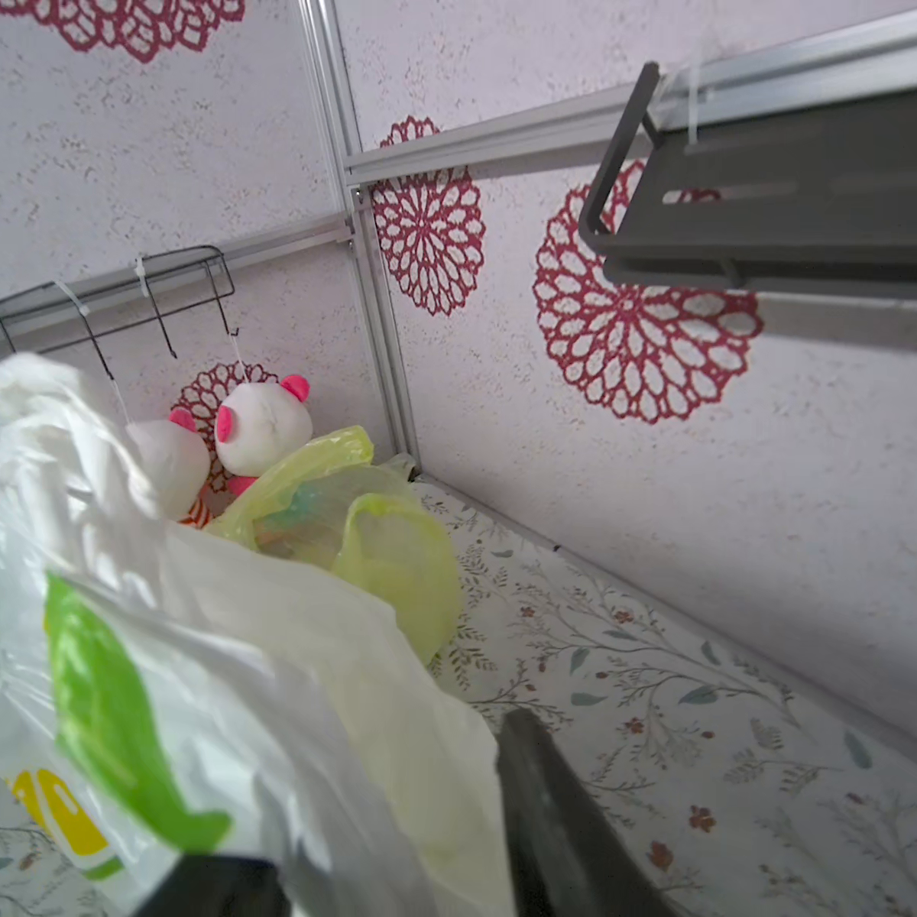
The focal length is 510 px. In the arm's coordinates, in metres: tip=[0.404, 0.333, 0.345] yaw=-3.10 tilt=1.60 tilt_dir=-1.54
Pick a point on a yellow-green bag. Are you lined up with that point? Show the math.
Yellow-green bag: pixel (375, 540)
Spot straight below the gripper: below the image
Error right in the image ~ -0.051 m
Error up in the image ~ 0.270 m
Image right, in the arm's axes = (cos(yaw), sin(yaw)) = (cos(-3.10), sin(-3.10)) = (-0.999, -0.042)
Image up, in the arm's axes = (-sin(yaw), cos(yaw)) = (0.042, -0.999)
Move = error right * image right + error up * image up = -0.051 * (-0.999, -0.042) + 0.270 * (0.042, -0.999) = (0.062, -0.268) m
Target = tip + move = (0.404, 0.333) + (0.062, -0.268) = (0.466, 0.065) m
Length of the move = sqrt(0.062**2 + (-0.268)**2) = 0.275 m
Lined up (within 0.02 m)? 0.275 >= 0.02, so no
